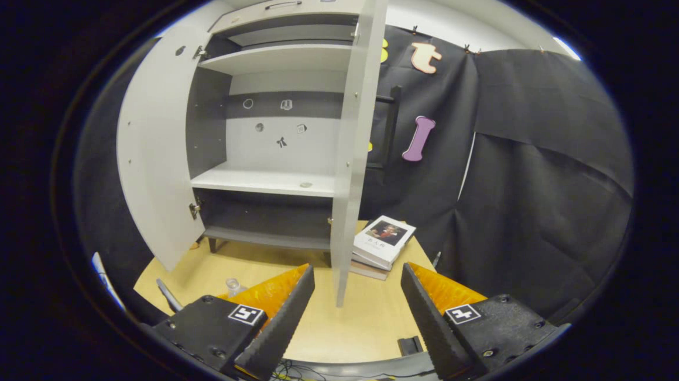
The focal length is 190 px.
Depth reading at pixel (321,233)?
67.9 cm

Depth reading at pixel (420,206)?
111.2 cm

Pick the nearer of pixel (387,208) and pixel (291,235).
pixel (291,235)

